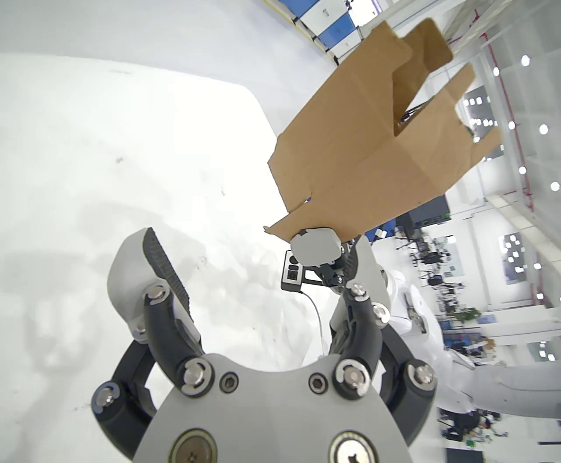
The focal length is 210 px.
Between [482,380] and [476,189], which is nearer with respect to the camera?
[482,380]

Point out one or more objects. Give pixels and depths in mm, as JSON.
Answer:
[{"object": "carton", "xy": [372, 145], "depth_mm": 144}]

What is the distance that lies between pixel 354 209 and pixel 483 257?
324.98 inches

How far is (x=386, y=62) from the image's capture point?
127mm

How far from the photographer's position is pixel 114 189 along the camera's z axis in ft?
0.783

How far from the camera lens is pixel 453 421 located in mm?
4099

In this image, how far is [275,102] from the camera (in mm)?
2349

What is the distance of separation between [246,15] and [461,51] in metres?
7.174

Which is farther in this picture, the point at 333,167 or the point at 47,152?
the point at 47,152

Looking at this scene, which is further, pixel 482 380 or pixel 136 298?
pixel 482 380

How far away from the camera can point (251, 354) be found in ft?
1.066

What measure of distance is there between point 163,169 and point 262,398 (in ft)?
1.040

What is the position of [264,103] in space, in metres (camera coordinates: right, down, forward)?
(-0.093, -1.374, 2.126)

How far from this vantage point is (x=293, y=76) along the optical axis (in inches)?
119.85

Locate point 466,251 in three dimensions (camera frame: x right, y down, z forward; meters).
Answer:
(5.814, 0.444, 5.997)

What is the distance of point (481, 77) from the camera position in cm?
527.9

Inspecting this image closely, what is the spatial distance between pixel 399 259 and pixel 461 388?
5566 mm

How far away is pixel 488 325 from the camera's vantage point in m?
5.658
